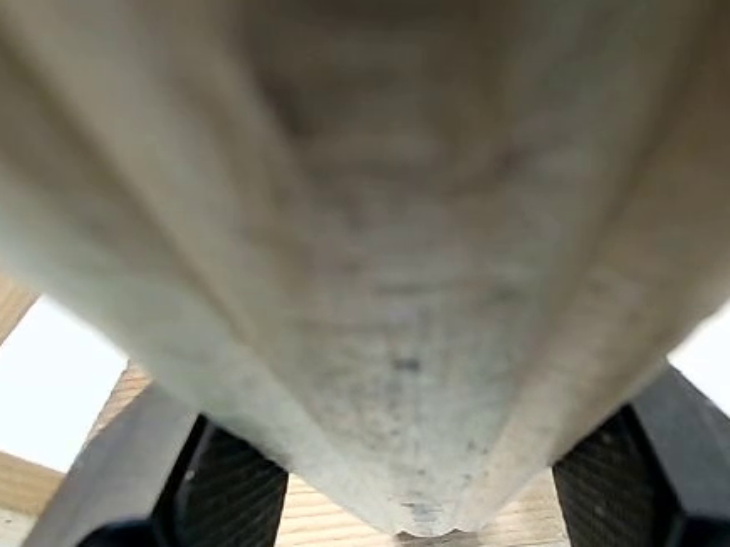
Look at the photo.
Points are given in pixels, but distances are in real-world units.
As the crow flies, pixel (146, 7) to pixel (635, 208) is 39mm.
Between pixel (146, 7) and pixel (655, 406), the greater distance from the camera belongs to pixel (655, 406).
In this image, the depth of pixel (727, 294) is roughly 47mm.
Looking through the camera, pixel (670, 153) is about 37mm away.
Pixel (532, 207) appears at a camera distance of 40mm.
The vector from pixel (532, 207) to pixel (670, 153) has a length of 11mm.
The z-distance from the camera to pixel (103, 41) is 34mm.
